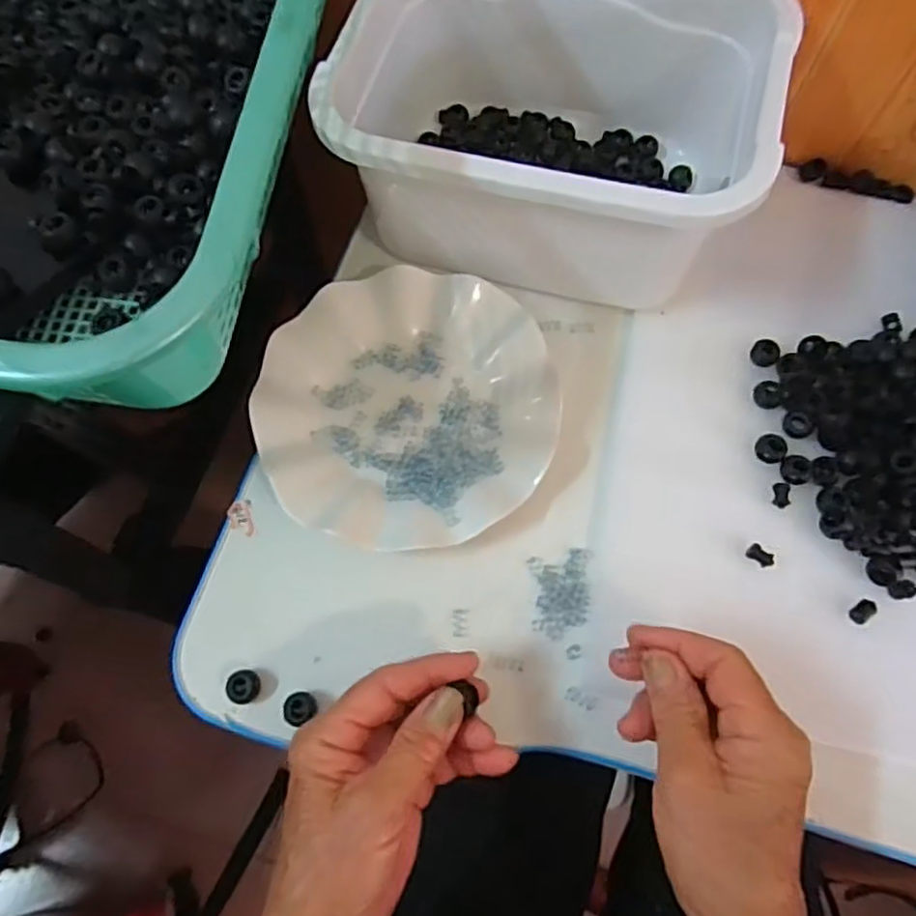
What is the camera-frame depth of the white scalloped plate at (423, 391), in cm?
42.1
